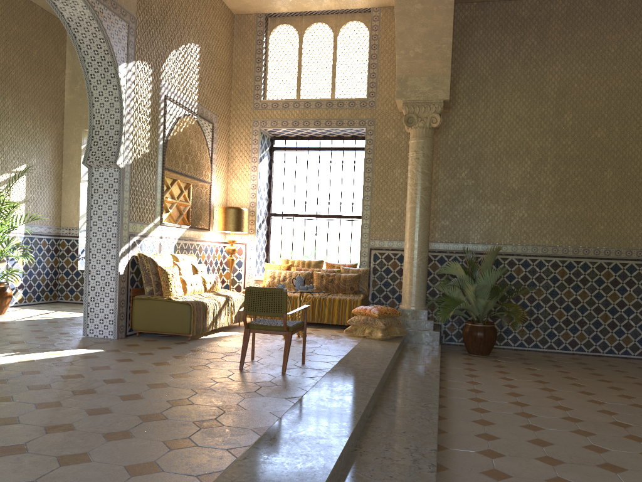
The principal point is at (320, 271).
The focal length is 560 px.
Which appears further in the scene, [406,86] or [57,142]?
[57,142]

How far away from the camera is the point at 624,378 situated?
34.6ft

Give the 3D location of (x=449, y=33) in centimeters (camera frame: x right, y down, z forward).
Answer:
(275, -509, 1186)

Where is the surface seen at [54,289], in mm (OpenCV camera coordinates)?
(-7630, 486, 15915)

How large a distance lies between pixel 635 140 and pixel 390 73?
5.92 meters

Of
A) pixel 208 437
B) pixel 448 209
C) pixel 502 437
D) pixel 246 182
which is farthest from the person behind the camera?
pixel 246 182

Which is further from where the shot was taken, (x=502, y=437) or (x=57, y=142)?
(x=57, y=142)

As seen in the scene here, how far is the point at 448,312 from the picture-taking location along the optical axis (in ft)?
37.8

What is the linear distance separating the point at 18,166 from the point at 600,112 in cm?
1441

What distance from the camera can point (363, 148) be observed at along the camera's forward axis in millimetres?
15034

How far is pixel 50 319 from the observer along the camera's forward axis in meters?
12.4

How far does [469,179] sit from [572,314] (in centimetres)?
400

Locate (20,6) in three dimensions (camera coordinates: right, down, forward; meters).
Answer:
(-7.66, -6.75, 14.14)

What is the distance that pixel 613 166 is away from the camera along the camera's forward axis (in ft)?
42.1

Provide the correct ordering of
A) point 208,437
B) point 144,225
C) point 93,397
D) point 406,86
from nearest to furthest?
1. point 208,437
2. point 93,397
3. point 144,225
4. point 406,86

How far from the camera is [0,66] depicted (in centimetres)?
1360

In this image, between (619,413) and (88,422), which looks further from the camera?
(619,413)

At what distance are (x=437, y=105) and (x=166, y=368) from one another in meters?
8.55

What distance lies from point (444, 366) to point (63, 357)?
22.4ft

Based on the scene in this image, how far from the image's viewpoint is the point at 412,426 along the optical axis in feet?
20.6

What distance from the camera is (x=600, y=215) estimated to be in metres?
12.9

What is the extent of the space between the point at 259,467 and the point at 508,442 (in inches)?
133

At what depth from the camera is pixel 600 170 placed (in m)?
12.9
